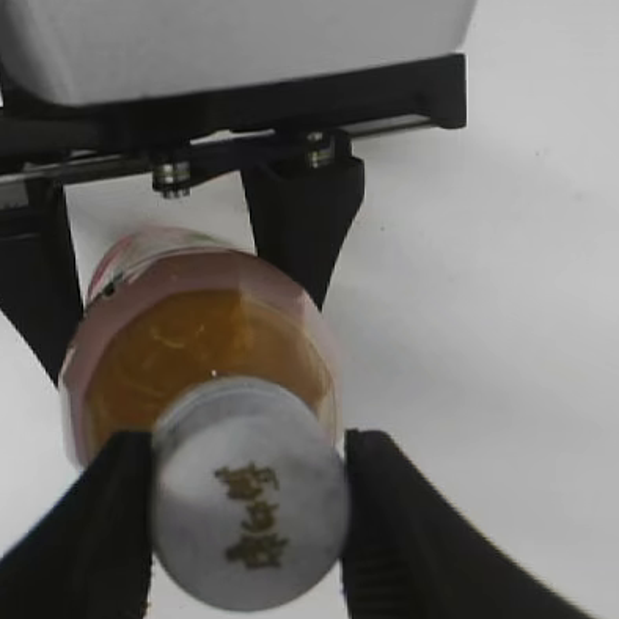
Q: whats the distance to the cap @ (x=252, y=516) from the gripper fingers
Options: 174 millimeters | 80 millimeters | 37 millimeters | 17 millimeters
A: 17 millimeters
